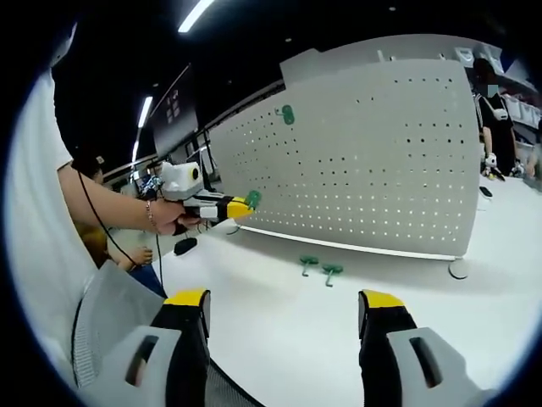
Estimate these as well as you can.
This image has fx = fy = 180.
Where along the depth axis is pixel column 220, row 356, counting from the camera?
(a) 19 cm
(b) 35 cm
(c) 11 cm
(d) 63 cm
a

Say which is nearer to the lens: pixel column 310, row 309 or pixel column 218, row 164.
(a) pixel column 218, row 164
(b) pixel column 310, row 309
b

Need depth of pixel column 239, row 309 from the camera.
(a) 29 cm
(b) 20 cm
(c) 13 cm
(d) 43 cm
a

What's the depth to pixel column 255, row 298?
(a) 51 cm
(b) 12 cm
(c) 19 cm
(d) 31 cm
d

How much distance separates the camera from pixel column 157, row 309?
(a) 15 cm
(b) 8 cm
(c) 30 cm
c

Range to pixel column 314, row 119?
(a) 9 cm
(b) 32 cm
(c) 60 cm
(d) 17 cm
b

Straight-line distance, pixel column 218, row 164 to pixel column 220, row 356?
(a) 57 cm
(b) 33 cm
a

